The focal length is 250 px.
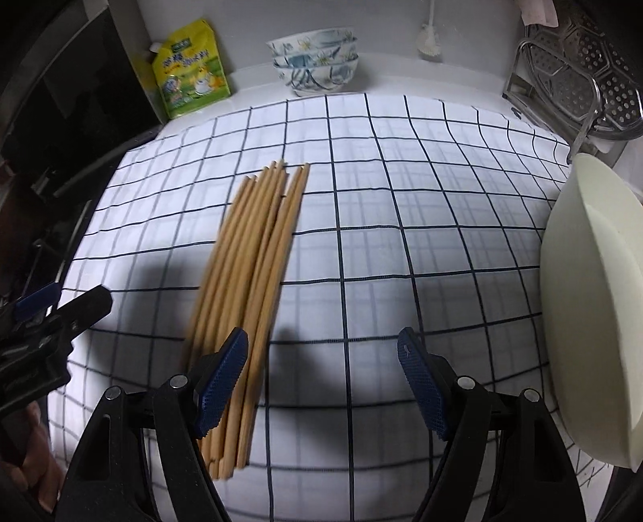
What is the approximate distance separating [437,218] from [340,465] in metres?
0.183

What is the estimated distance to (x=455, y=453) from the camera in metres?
0.043

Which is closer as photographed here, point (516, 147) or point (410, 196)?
point (410, 196)

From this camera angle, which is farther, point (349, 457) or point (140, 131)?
point (140, 131)

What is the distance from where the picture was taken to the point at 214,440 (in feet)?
0.368

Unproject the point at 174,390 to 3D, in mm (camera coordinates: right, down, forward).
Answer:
(-50, 39, 65)

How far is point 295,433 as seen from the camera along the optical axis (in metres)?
0.118

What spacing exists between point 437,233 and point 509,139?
0.710 ft

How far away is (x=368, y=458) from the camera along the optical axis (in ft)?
0.353

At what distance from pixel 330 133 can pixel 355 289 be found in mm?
175

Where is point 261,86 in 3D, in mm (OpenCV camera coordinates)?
(-108, -329, 332)

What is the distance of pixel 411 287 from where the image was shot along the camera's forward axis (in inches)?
5.97

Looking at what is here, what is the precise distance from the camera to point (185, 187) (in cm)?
21.6

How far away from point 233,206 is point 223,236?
0.098 feet

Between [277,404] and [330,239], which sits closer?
[277,404]

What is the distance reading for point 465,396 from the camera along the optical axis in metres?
0.064

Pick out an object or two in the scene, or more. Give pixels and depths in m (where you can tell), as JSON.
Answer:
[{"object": "chopsticks", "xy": [257, 256], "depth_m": 0.167}, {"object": "large cream bowl", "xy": [591, 314]}]

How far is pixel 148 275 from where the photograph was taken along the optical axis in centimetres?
17.4
